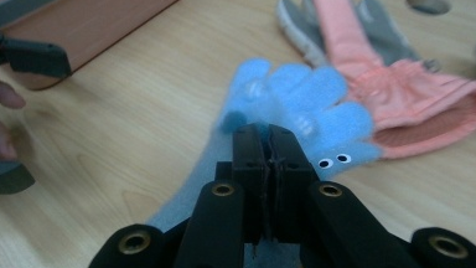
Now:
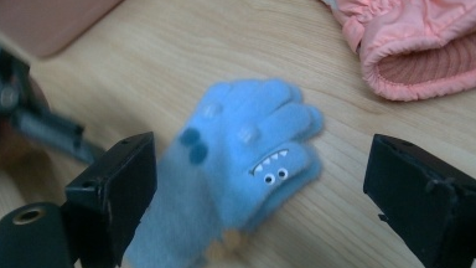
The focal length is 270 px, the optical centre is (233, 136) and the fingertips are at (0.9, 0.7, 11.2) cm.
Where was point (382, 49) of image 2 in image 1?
[382, 123]
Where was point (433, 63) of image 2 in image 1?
[409, 133]
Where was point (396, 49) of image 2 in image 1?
[392, 124]
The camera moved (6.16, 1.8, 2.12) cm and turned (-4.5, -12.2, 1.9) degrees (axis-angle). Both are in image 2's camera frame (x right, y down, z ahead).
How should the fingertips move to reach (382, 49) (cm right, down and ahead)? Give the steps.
Match in image 1: (382, 123)
Lens distortion: small
Without the rotation = (382, 123) rotated by (4.5, 12.2, -1.9) degrees = (469, 91)
Disparity in x = 469 - 382 = 87 px
Pixels from centre = 469 - 233 = 236 px
Depth = (focal length * move right - pixels from centre * move ahead) / disparity = (270 * 6.16 - 236 * 2.12) / 87 = (1663.2 - 500.32) / 87 = 1162.88 / 87 = 13.4 cm
Right of the camera = (x - centre x) * depth / focal length = (382 - 233) * 13.4 / 270 = 7.4 cm
Down from the camera = (y - centre y) * depth / focal length = (49 - 136) * 13.4 / 270 = -4.3 cm
Offset = (right, down, depth) - fingertips = (7.4, -4.3, 13.4) - (0.9, 0.7, 11.2) = (6.5, -5.0, 2.2) cm
Between the fingers? no
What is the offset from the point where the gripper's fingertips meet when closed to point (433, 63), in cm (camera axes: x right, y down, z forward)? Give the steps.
Match in image 1: (409, 133)
Lens distortion: small
Without the rotation = (409, 133) rotated by (4.5, 12.2, -1.9) degrees = (507, 101)
Disparity in x = 507 - 433 = 74 px
Pixels from centre = 507 - 233 = 274 px
Depth = (focal length * move right - pixels from centre * move ahead) / disparity = (270 * 6.16 - 274 * 2.12) / 74 = (1663.2 - 580.88) / 74 = 1082.32 / 74 = 14.6 cm
Right of the camera = (x - centre x) * depth / focal length = (433 - 233) * 14.6 / 270 = 10.8 cm
Down from the camera = (y - centre y) * depth / focal length = (63 - 136) * 14.6 / 270 = -3.9 cm
Offset = (right, down, depth) - fingertips = (10.8, -3.9, 14.6) - (0.9, 0.7, 11.2) = (9.9, -4.6, 3.4) cm
Between the fingers? no
